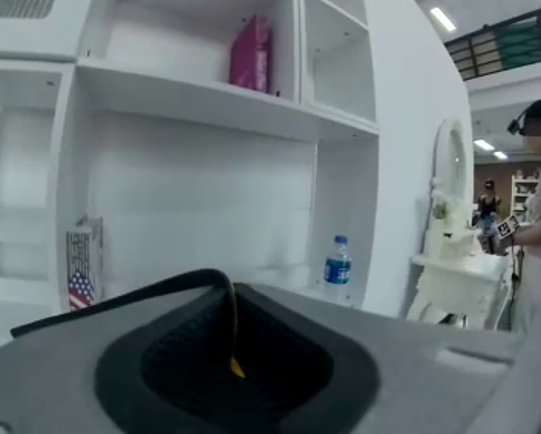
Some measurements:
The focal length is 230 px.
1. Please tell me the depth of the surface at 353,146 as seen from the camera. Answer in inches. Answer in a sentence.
The distance from the camera to the surface at 353,146 comes out to 26.1 in.
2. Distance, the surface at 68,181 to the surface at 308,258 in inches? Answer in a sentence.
Taking depth into account, the surface at 68,181 and the surface at 308,258 are 29.7 in apart.
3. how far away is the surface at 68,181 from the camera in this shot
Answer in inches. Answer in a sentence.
Measured from the camera, the surface at 68,181 is 10.5 in away.
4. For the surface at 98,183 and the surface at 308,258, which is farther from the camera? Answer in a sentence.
Of the surface at 98,183 and the surface at 308,258, the more remote from the camera is the surface at 308,258.
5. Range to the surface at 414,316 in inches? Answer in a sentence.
In this image, the depth of the surface at 414,316 is roughly 48.3 in.
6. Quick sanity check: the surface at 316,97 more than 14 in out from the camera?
yes
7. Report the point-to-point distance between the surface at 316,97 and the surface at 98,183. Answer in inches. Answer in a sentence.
Measured in 3D, the distance from the surface at 316,97 to the surface at 98,183 is 29.0 in.
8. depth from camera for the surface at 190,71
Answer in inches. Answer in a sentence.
Seen from the camera, the surface at 190,71 lies at a depth of 19.9 in.
